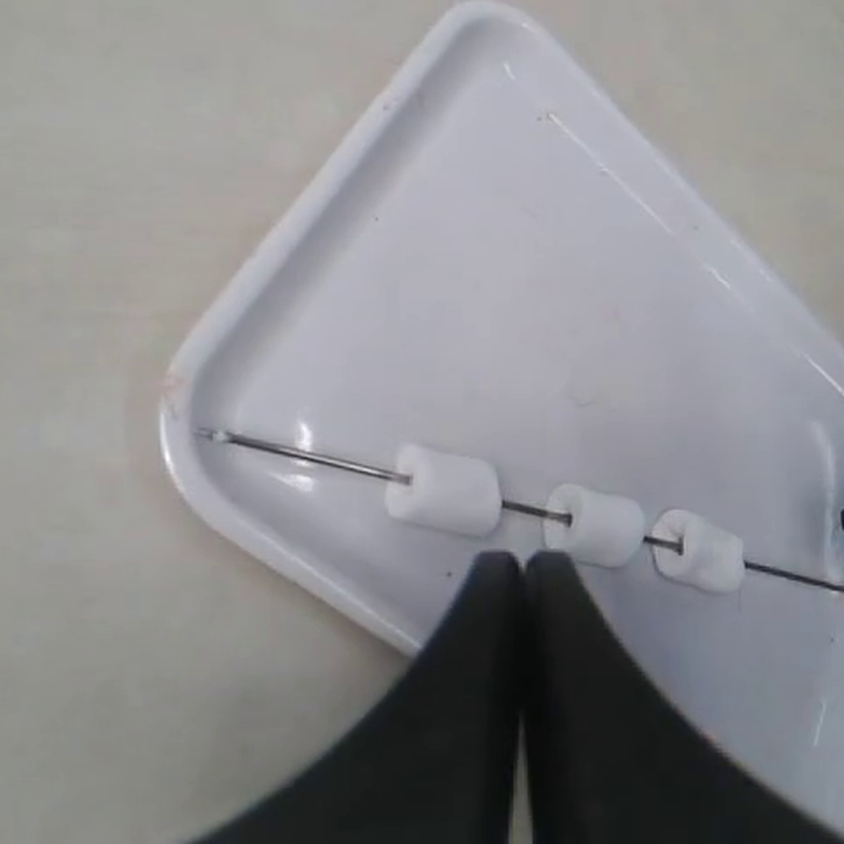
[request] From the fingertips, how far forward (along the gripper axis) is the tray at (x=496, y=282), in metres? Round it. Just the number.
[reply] 0.15
